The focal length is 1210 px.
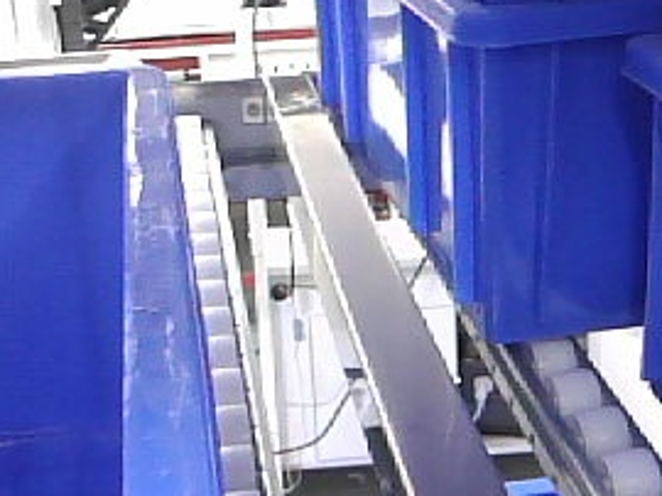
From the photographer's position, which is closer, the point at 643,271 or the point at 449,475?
the point at 449,475

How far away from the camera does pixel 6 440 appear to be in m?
0.560

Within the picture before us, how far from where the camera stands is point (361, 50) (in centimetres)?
87.0

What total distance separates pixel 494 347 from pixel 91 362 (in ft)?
0.756

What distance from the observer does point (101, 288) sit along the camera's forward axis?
542 millimetres

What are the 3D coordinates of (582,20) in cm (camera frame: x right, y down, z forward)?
(11.3, -10.2, 55.2)

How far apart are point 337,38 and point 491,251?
0.391 meters

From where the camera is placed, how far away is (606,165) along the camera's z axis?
595 mm

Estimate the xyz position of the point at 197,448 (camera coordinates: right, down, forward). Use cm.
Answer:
(-2.7, 4.1, 24.6)

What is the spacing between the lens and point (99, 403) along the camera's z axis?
56.2 centimetres

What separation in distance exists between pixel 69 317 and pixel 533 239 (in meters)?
0.229

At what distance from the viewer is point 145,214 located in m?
0.366

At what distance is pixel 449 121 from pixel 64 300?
8.03 inches

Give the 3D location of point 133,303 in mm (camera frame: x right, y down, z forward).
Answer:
(-51, 14, 311)

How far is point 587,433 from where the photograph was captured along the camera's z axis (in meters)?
0.563

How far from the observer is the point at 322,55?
0.973 meters

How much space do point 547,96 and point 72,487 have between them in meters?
0.281

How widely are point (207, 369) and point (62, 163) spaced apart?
0.262 metres

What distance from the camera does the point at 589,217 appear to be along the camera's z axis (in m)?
0.605
